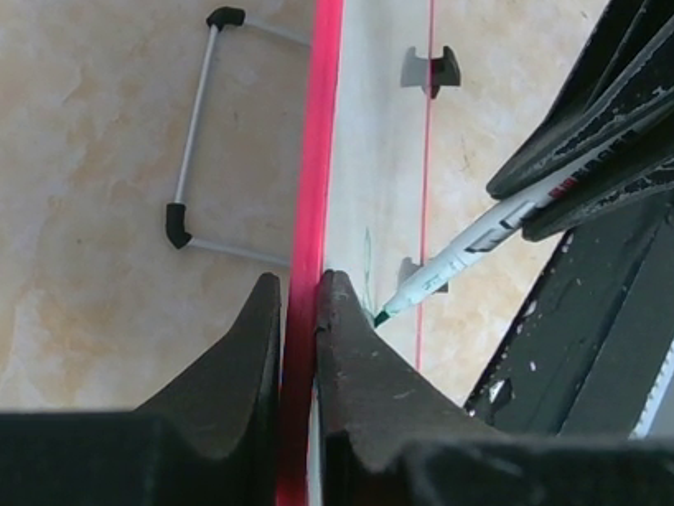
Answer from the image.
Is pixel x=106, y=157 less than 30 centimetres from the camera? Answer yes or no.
No

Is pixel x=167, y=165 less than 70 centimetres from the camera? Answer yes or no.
Yes

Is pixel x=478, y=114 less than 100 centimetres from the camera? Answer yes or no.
Yes

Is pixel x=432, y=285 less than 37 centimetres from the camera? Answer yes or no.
Yes

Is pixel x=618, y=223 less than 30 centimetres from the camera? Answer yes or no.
No

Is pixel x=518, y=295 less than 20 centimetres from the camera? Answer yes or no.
No

